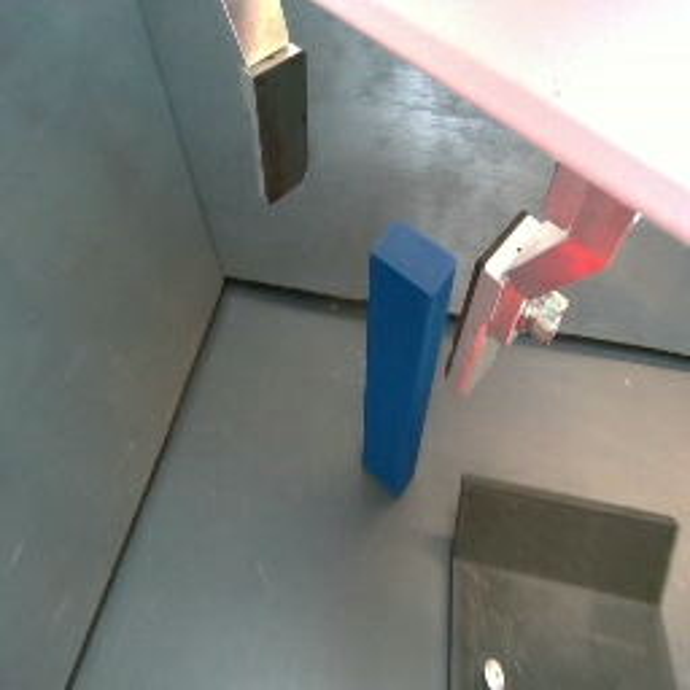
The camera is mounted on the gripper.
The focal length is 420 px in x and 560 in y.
Input: depth from camera for the surface at column 260, row 128
1. 0.084 m
2. 0.189 m
3. 0.126 m
Output: 3
Input: depth from camera for the surface at column 591, row 634
1. 0.238 m
2. 0.107 m
3. 0.159 m
Output: 1
Input: depth from camera for the surface at column 586, row 343
1. 1.267 m
2. 0.178 m
3. 0.659 m
4. 0.343 m
Output: 4
Input: depth from camera for the surface at column 184, row 351
1. 0.086 m
2. 0.331 m
3. 0.169 m
Output: 2
